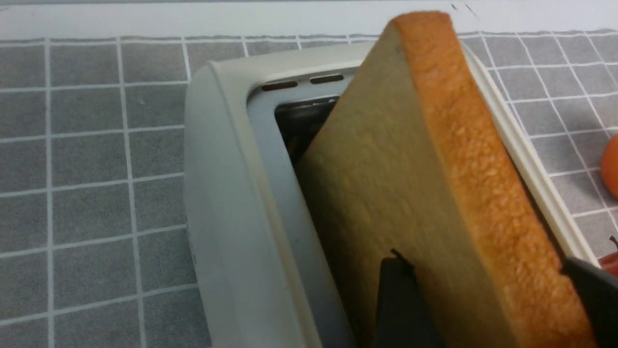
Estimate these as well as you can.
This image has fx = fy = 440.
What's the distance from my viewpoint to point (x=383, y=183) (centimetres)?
11.3 cm
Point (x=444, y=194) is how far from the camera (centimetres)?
9.0 cm
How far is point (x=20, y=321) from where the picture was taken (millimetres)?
235 mm
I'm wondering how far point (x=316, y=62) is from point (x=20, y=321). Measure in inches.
8.3 in
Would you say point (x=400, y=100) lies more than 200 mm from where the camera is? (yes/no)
No
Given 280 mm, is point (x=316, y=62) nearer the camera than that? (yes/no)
Yes
